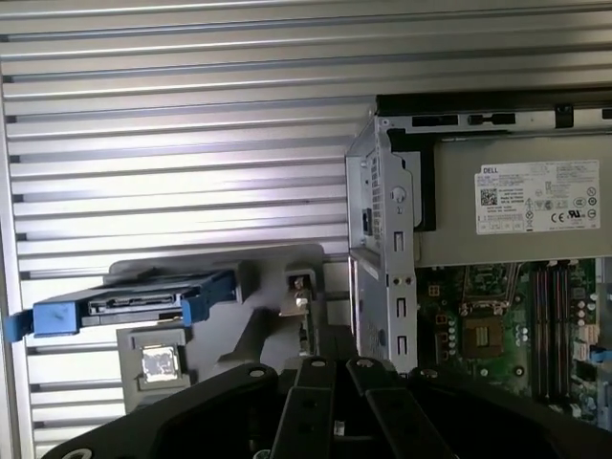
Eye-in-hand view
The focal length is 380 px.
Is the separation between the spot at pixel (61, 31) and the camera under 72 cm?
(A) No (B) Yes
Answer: (B) Yes
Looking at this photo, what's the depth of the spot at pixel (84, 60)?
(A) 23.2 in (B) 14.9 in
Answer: (B) 14.9 in
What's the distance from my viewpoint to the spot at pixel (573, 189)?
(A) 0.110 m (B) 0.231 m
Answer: (B) 0.231 m
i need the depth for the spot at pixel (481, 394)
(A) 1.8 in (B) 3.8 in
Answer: (B) 3.8 in
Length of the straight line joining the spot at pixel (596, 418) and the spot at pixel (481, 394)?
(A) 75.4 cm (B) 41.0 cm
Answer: (B) 41.0 cm
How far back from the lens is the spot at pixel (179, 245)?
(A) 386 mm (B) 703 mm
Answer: (A) 386 mm
